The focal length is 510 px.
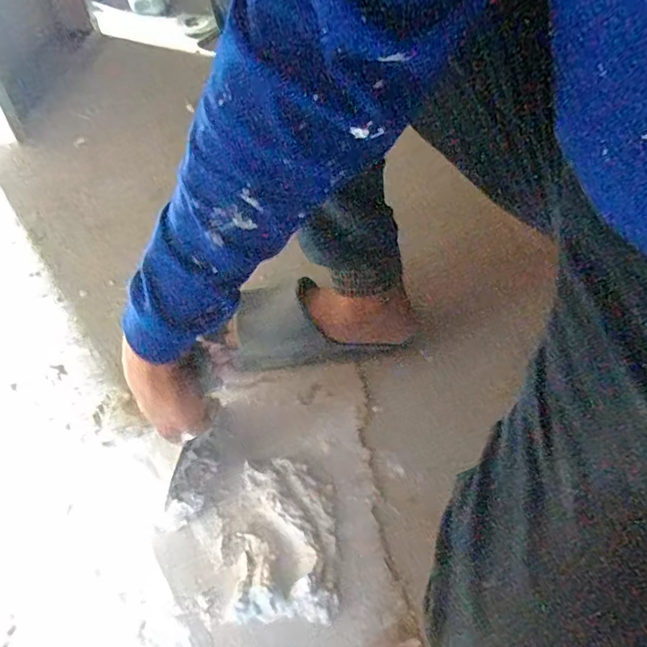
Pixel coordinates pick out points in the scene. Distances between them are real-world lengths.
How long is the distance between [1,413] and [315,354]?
0.390 metres

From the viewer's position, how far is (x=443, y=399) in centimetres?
65.4

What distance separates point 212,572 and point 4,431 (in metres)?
0.306

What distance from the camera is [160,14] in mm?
1190

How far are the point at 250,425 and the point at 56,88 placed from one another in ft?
2.646

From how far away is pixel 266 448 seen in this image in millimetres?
590

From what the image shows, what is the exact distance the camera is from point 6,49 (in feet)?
3.290

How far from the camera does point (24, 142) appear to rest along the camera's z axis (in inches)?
34.85

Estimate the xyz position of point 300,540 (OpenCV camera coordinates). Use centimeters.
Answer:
(-2.3, 22.3, 51.3)

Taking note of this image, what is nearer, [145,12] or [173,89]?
[173,89]

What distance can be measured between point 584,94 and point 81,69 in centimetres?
100.9

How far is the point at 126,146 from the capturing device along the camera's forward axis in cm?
93.4

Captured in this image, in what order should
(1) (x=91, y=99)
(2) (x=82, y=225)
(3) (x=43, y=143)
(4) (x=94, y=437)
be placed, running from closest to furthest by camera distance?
(4) (x=94, y=437) < (2) (x=82, y=225) < (3) (x=43, y=143) < (1) (x=91, y=99)

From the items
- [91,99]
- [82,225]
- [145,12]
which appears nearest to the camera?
[82,225]

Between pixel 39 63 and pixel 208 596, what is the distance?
1.057 m

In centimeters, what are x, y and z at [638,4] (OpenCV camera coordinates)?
(17.8, -17.9, 30.7)

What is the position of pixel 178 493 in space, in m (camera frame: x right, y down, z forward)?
(-0.148, 0.175, 0.510)

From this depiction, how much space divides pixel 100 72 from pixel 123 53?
0.071m

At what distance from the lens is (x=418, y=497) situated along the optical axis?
0.569 meters

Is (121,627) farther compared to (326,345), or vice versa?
(326,345)

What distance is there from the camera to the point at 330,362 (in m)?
0.664

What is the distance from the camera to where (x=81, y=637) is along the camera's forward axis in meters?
0.466

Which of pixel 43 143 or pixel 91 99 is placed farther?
pixel 91 99
